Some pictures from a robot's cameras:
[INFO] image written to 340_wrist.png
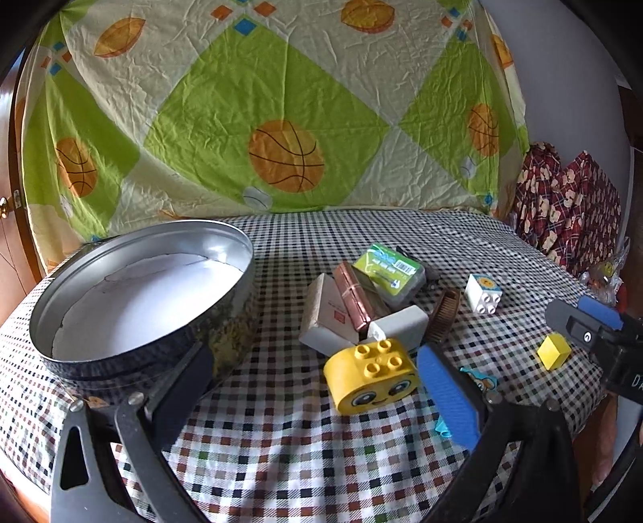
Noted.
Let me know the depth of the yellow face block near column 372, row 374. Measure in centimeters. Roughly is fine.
Approx. 13 cm.
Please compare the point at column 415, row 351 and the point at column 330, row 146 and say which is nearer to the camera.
The point at column 415, row 351.
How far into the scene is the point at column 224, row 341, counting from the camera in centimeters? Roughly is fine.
Approx. 16 cm.
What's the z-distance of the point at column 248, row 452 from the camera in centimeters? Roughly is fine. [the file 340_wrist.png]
Approx. 12 cm.
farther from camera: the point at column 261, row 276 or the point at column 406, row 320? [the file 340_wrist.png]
The point at column 261, row 276.
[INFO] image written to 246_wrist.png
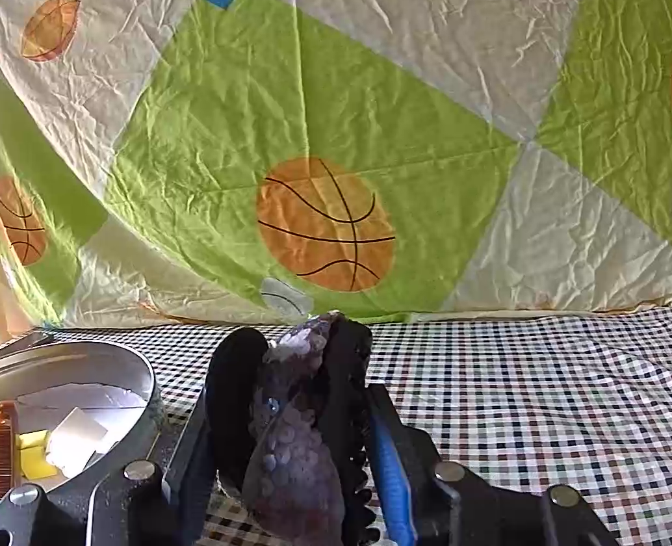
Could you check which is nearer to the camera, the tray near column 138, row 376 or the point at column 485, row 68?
The tray near column 138, row 376.
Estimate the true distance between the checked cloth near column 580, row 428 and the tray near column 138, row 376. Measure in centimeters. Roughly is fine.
Approx. 36 cm.
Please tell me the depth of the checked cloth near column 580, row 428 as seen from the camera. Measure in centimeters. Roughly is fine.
Approx. 24 cm.
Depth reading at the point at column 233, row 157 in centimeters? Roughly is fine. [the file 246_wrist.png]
Approx. 44 cm.
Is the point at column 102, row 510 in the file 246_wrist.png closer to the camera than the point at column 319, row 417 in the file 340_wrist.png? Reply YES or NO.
YES.
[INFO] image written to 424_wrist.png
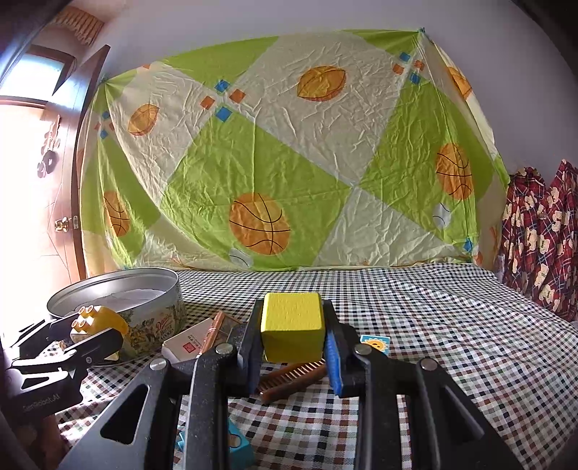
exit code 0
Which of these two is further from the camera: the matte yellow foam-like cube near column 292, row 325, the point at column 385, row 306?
The point at column 385, row 306.
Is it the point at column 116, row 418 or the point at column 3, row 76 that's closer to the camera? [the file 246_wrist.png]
The point at column 116, row 418.
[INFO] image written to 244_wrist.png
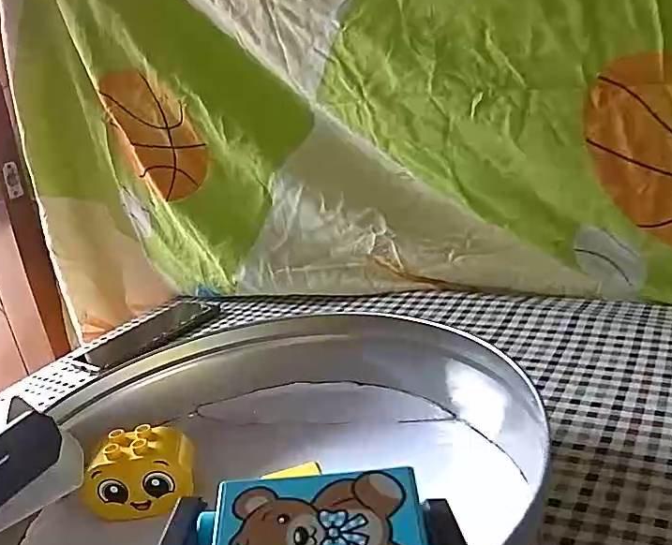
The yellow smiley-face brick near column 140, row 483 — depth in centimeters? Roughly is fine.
Approx. 27 cm.
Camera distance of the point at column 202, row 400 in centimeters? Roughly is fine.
Approx. 37 cm.
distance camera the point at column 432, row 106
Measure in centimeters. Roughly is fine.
Approx. 46 cm.
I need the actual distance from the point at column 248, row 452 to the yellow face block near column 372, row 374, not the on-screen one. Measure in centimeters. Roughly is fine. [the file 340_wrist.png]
Approx. 9 cm.
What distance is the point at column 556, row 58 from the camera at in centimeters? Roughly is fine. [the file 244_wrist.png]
Approx. 40 cm.
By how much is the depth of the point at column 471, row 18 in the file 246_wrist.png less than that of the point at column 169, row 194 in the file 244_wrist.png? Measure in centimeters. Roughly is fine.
25 cm.
